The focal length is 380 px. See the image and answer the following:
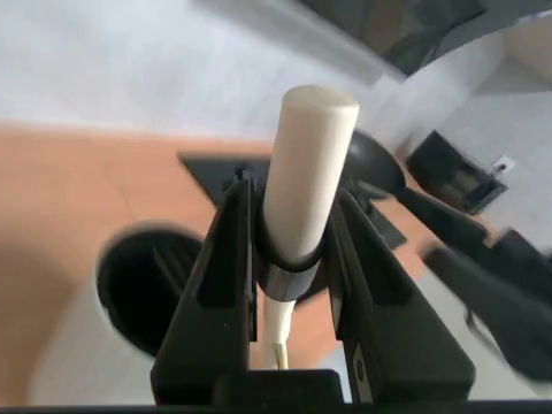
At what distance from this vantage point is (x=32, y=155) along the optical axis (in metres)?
0.565

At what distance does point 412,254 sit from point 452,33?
1.925ft

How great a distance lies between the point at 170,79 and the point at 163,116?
0.275ft

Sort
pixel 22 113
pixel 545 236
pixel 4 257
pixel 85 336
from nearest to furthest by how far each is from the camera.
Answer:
pixel 85 336, pixel 4 257, pixel 22 113, pixel 545 236

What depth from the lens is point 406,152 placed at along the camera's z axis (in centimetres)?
205.8

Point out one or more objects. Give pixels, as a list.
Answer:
- cream handle (303,173)

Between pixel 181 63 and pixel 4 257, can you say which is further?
pixel 181 63

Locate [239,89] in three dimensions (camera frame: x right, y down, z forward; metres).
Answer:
(-0.081, -0.261, 0.835)

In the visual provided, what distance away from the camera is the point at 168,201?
0.689 metres

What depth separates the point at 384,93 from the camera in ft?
4.308

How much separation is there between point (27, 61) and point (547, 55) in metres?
1.663

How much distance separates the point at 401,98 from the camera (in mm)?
1435

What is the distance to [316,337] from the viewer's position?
0.609 m

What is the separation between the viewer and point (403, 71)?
1.086m

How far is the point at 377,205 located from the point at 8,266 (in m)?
1.008

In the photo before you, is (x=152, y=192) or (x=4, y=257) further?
(x=152, y=192)

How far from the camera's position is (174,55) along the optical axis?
66.6 centimetres

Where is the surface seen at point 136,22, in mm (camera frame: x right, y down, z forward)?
(-220, -290, 581)
